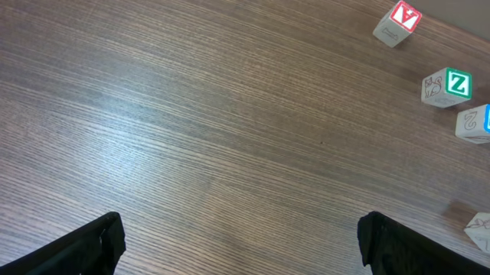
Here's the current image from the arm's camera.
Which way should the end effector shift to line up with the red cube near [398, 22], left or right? right
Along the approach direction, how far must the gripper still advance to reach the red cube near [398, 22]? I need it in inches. 8.8
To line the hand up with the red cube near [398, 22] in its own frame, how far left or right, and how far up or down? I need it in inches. right: 6.5, up: 2.7
